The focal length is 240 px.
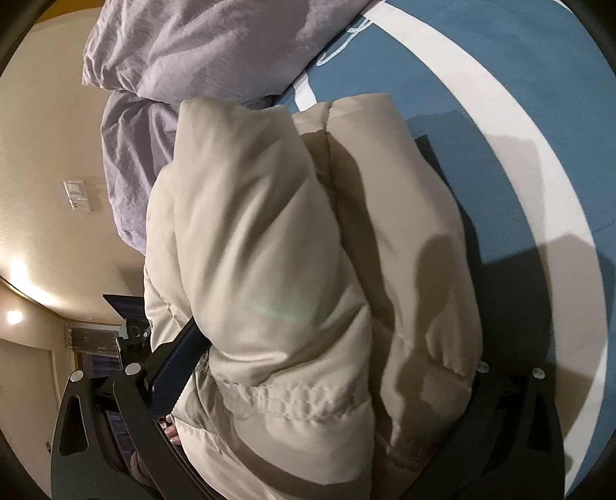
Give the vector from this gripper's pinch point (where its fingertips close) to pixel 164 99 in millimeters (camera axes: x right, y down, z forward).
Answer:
(-202, -249, 112)

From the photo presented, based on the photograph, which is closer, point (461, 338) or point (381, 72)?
point (461, 338)

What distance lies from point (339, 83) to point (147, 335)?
0.32 metres

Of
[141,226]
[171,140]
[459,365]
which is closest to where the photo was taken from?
[459,365]

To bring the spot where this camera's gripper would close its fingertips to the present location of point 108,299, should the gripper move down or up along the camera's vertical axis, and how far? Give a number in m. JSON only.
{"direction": "down", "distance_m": 0.230}

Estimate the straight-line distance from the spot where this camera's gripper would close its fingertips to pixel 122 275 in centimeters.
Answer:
142.4

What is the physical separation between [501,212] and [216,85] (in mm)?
309

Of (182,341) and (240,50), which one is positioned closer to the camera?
(182,341)

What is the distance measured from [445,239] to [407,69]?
0.425ft

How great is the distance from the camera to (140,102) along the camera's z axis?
0.936 ft

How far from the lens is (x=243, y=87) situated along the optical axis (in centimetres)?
23.8

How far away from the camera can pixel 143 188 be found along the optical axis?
39.1 cm

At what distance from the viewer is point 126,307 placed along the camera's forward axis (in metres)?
1.03

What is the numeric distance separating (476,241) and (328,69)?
215 millimetres

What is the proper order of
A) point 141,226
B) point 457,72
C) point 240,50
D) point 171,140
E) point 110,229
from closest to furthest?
point 457,72 < point 240,50 < point 171,140 < point 141,226 < point 110,229

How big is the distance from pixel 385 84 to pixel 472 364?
0.576ft

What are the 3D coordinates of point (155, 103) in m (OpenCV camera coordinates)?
(-0.270, -0.262, 0.298)

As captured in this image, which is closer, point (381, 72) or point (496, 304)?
point (496, 304)

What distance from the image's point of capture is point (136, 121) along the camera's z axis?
302 millimetres

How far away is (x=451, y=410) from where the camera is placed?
2.42 inches

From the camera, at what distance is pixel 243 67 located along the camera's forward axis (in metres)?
0.20

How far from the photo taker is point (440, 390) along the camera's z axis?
6.3cm

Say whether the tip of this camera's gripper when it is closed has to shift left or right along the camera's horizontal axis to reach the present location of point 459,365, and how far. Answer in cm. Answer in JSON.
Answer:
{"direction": "right", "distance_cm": 5.4}

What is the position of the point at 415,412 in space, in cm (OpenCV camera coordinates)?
(3.9, 5.8, 6.4)

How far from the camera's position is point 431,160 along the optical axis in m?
0.11

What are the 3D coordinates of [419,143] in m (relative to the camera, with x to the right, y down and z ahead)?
(0.064, -0.061, 0.115)
